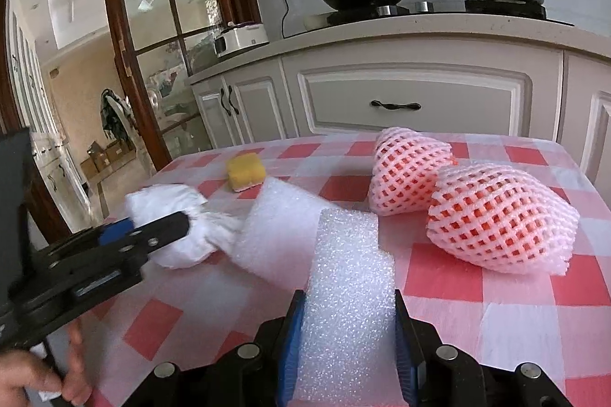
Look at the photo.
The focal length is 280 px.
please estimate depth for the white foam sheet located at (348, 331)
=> approx. 100 millimeters
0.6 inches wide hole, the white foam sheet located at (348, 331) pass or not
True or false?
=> false
